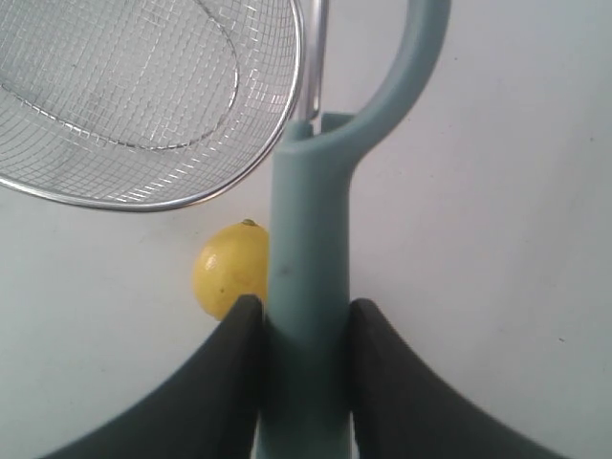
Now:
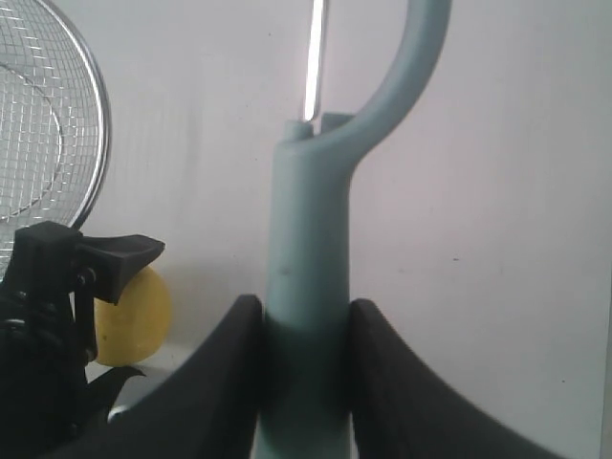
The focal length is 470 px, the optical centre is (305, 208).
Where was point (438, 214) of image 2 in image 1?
[564, 288]
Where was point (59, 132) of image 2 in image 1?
[236, 87]
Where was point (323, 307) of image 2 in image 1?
moved
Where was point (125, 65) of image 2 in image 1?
[314, 45]
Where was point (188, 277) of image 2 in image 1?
hidden
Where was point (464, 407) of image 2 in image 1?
on the gripper
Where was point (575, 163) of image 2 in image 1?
out of view
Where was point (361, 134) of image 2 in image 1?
moved
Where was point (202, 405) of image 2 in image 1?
on the gripper
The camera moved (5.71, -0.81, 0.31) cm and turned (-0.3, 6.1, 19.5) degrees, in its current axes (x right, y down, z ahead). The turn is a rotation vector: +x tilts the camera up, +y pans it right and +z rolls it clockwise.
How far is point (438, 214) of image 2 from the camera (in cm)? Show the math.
In image 1: (564, 288)
Lens distortion: small
Corrected for the turn = (564, 288) rotated by (0.3, -6.1, -19.5) degrees = (513, 203)
Parallax in x = 513 - 438 = 75 px
Pixels from centre = 513 - 305 = 208 px
Depth = (focal length * move right - pixels from centre * move ahead) / parallax = (470 * 5.71 - 208 * 0.31) / 75 = (2683.7 - 64.48) / 75 = 2619.22 / 75 = 34.9 cm
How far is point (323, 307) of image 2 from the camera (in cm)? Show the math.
In image 1: it moved, so can't triangulate
Depth ≈ 10.2 cm
